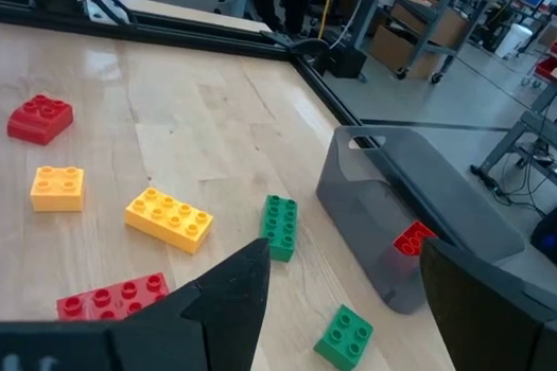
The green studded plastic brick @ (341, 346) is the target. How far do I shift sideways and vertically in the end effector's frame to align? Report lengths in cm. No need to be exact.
1 cm to the right and 14 cm down
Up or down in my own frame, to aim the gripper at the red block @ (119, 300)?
down
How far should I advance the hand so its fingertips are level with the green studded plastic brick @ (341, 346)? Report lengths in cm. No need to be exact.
10 cm
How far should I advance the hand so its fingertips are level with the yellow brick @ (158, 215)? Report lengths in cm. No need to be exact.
16 cm
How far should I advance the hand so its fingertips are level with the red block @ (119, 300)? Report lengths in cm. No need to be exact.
9 cm
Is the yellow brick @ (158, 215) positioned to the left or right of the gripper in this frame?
left
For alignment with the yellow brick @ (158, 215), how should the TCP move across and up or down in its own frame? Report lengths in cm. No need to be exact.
13 cm to the left and 6 cm down
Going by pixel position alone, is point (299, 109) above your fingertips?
yes
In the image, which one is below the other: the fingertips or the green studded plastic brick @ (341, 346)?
the green studded plastic brick @ (341, 346)
